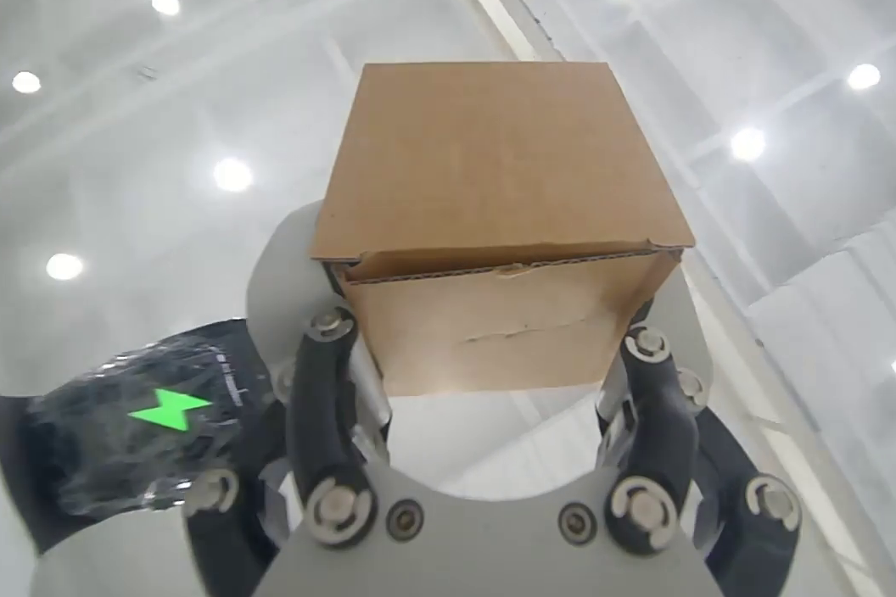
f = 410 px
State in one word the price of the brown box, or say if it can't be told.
Unknown
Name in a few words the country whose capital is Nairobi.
Kenya
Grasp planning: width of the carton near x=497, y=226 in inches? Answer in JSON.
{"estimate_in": 3.1}
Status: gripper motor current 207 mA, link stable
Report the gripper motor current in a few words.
207 mA
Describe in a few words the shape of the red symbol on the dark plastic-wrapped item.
It's green, a lightning bolt.
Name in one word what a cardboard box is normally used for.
Packaging
